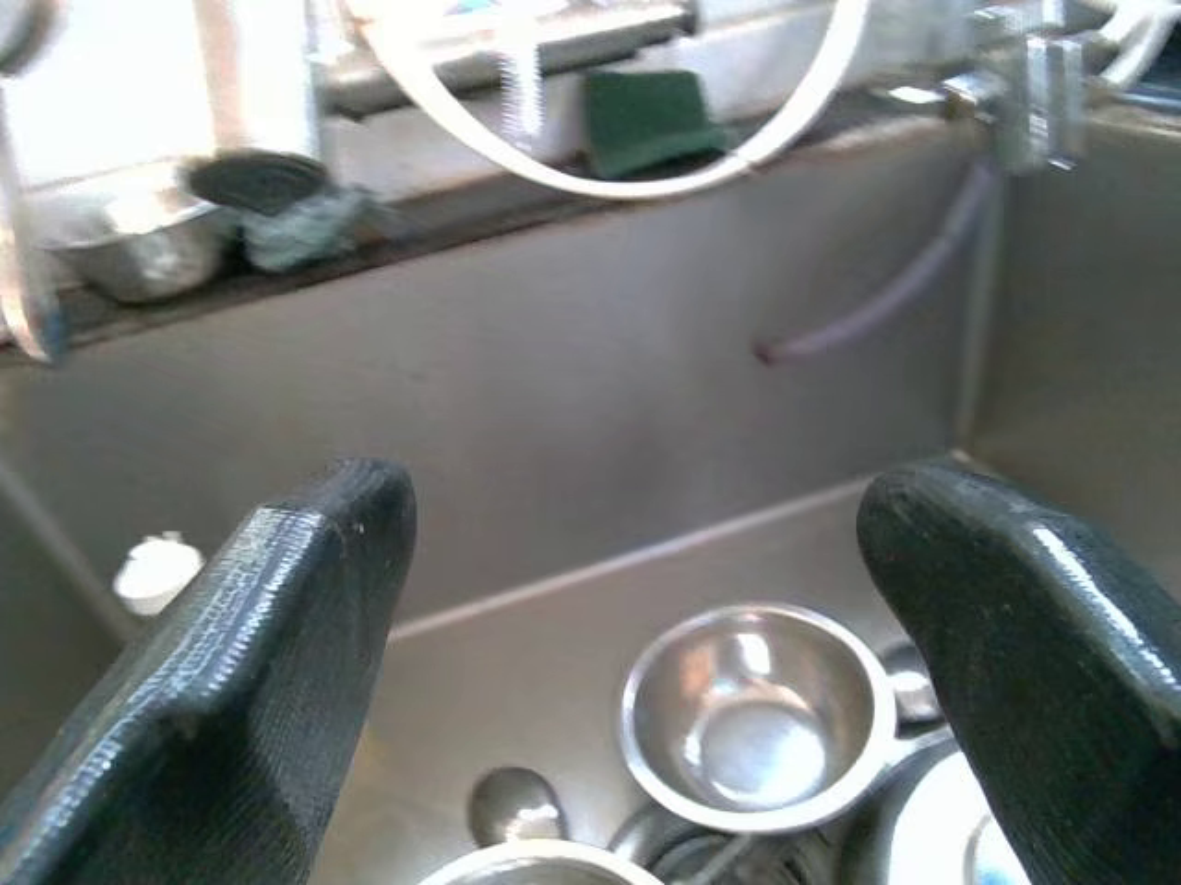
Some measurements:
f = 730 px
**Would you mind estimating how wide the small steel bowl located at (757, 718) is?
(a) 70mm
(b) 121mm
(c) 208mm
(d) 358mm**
b

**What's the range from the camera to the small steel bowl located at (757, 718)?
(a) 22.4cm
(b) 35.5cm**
b

